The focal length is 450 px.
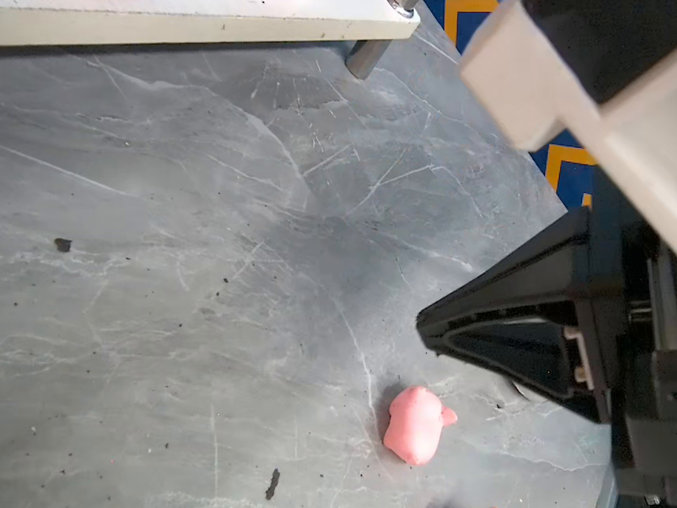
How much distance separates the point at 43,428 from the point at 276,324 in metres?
0.111

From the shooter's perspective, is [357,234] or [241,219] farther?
[357,234]

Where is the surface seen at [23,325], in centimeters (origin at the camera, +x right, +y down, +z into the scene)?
(-12.5, 2.8, 19.6)

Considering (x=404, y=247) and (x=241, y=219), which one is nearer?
(x=241, y=219)

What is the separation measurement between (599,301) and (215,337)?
0.584 ft

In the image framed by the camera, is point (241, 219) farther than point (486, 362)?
Yes

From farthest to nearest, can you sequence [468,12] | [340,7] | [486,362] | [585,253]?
[468,12]
[340,7]
[486,362]
[585,253]

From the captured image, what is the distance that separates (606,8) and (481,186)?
0.381 meters

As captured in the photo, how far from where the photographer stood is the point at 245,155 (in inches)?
12.07

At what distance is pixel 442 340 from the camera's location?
0.190 m

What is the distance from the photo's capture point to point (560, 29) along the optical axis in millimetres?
98

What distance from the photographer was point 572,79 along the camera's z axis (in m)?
0.101

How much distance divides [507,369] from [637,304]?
0.195 feet

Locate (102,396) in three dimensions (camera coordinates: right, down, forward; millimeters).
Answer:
(-97, 57, 197)

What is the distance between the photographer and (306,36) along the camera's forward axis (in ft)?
1.013

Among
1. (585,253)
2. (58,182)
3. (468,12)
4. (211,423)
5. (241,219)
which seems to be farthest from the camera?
(468,12)

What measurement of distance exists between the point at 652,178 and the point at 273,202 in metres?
0.227

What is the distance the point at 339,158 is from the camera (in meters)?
0.357

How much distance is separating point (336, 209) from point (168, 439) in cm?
18.1

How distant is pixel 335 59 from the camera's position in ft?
1.384

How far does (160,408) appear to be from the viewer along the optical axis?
0.205 meters

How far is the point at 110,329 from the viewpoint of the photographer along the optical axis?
21.2 cm

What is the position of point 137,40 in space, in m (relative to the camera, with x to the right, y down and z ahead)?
(-0.090, -0.090, 0.231)
